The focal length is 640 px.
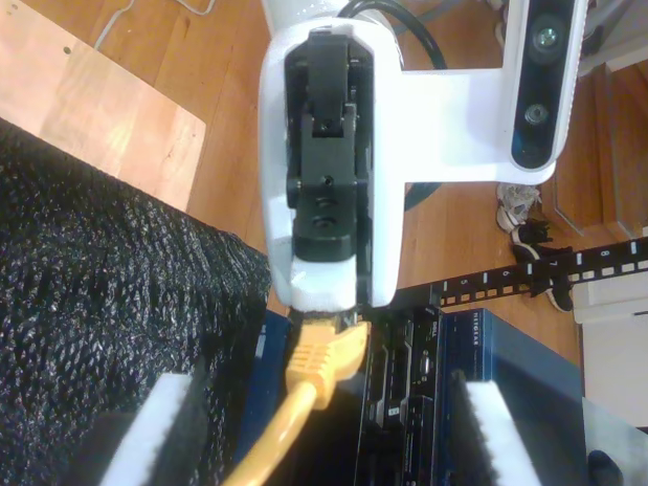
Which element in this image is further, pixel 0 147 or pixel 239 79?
pixel 239 79

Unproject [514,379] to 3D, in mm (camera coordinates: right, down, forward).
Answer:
(174, 125, 584)

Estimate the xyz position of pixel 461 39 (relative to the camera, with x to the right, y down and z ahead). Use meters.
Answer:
(0.582, -0.864, 2.713)

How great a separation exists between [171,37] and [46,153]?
1245 mm

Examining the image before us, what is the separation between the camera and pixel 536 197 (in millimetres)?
2847

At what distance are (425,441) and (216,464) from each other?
20.2 cm

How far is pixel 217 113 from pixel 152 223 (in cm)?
120.1

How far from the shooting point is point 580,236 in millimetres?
2968

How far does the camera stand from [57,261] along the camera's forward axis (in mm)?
525

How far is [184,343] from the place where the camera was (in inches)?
23.62

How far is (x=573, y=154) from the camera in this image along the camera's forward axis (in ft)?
10.112

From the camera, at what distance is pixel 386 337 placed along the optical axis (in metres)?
0.624

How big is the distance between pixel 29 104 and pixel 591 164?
10.019 ft

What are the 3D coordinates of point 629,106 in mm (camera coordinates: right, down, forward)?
(1611, -721, 3367)

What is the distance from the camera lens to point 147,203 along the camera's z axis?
597mm

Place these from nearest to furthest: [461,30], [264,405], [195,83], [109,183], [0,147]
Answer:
[0,147], [109,183], [264,405], [195,83], [461,30]

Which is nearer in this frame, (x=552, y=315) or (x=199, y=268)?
(x=199, y=268)

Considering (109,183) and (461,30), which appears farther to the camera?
(461,30)

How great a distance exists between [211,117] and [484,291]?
4.213 ft

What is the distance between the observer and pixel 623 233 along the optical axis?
298.5cm

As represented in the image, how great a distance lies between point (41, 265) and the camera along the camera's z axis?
515mm

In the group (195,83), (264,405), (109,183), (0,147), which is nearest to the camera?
(0,147)

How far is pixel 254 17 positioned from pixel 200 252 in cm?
148.2
